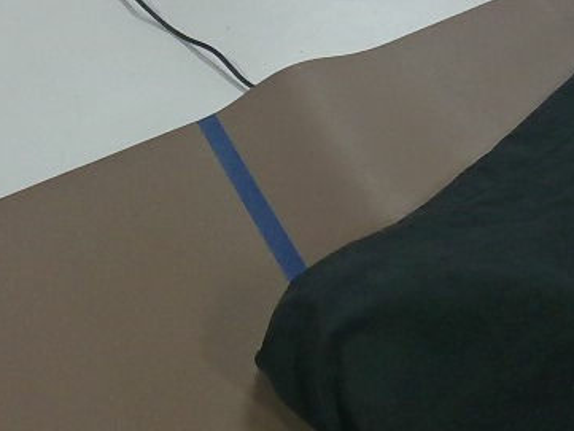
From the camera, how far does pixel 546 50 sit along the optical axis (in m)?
0.393

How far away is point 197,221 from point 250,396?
3.49 inches

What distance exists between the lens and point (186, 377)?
0.303 m

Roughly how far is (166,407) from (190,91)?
29.5cm

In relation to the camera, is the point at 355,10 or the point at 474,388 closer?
the point at 474,388

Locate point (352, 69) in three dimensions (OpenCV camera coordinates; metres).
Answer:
(0.035, -0.078, 0.391)

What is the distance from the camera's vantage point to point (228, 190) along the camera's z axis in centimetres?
35.3

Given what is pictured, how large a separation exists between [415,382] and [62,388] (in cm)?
14.2

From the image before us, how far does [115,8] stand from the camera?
594mm

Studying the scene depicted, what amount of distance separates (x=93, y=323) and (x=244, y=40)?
1.012 ft

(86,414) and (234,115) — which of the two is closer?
(86,414)

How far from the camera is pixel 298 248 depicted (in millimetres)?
332

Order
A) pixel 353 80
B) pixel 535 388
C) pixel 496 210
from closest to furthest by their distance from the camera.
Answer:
pixel 535 388 → pixel 496 210 → pixel 353 80

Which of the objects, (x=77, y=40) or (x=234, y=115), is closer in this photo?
(x=234, y=115)

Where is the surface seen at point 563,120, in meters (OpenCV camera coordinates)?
(0.136, -0.047, 0.361)

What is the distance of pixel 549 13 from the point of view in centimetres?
40.8

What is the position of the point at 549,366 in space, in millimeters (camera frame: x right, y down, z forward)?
(100, 58, 281)

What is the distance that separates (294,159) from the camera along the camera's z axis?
1.181ft

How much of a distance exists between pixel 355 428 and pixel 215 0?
410 mm

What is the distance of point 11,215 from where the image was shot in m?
0.353

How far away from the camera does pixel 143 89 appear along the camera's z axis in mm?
542

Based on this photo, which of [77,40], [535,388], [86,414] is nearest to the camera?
[535,388]

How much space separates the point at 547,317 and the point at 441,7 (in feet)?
1.149
